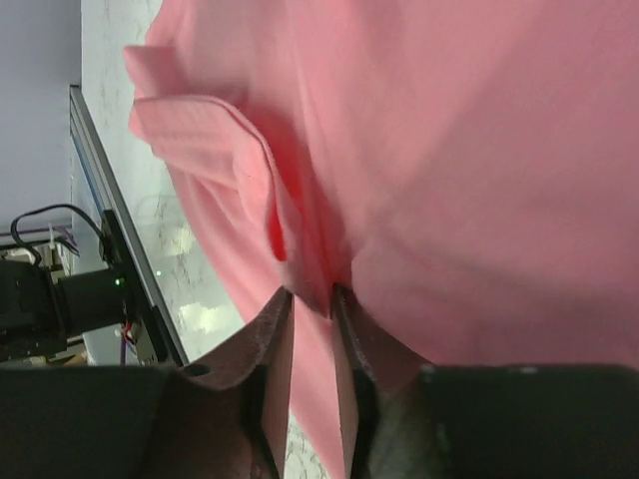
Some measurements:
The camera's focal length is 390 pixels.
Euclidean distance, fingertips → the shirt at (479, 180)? About 7.5 cm
